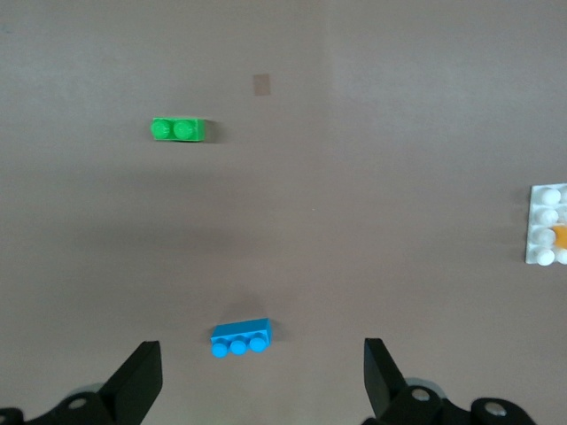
End to end, the block at [233, 338] spans about 9.8 cm.
